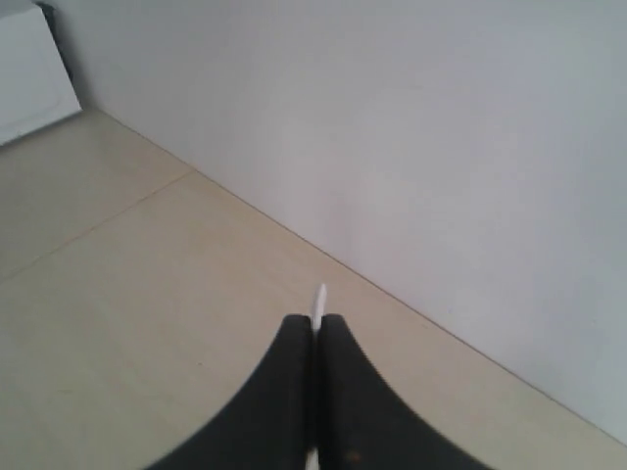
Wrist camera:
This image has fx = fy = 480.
Of point [220, 447] and point [131, 136], which lies nearer to the camera?
[1] point [131, 136] [2] point [220, 447]
[2] point [220, 447]
Using depth, how far is point [608, 139] from point [104, 50]?
[1] 37.2 inches [2] 79.7 inches
[1] 37.2 inches
How much farther from the camera is point [104, 50] than point [268, 400]?
[1] 36.5 inches [2] 16.6 inches
[1] 36.5 inches
From where this photo was taken, how far away is point [460, 137]?
[1] 2.6 inches [2] 5.2 inches [3] 20.1 inches [4] 10.2 inches
[3] 20.1 inches
Estimate the real-world distance between point [137, 165] and point [220, 447].
[1] 41.1 inches [2] 26.4 inches
[1] 41.1 inches
Say the depth of point [608, 139].
[1] 9.3 inches [2] 16.1 inches [3] 5.4 inches [4] 3.1 inches
[2] 16.1 inches
what is distance of point [137, 165] to the camera
[1] 20.3 inches [2] 14.3 inches [3] 28.8 inches [4] 40.8 inches
[4] 40.8 inches
